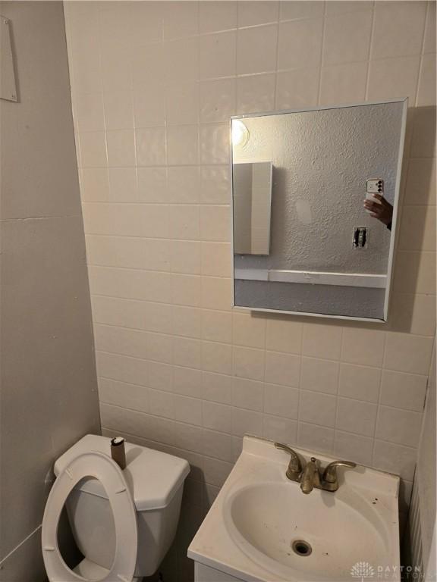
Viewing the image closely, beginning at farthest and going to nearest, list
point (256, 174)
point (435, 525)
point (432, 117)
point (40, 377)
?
point (40, 377)
point (256, 174)
point (432, 117)
point (435, 525)

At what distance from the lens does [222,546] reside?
89 centimetres

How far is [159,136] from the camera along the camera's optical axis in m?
1.14

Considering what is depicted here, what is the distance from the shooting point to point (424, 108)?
0.86 m

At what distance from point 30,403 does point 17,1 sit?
119cm

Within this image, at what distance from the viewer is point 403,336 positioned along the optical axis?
98cm

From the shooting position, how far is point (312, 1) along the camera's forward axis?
91 centimetres

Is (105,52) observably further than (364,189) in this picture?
Yes

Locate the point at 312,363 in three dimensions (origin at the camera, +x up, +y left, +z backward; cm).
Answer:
(-22, -28, -110)

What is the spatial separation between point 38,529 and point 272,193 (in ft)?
4.43

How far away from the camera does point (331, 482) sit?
41.5 inches

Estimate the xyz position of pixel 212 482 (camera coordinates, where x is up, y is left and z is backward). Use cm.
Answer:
(-71, 2, -135)

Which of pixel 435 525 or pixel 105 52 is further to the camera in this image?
pixel 105 52

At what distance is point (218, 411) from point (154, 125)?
96 cm

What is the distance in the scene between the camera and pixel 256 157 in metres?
1.01

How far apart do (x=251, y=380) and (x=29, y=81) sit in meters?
1.14

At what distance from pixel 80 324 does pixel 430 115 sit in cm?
124

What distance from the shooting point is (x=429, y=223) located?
901mm

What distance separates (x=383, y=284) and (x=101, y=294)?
37.7 inches

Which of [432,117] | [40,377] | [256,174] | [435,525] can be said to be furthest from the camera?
[40,377]

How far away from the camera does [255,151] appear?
1007mm

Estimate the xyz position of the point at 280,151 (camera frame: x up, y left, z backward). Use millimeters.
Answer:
(375, -166, -986)

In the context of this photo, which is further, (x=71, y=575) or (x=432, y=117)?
(x=71, y=575)
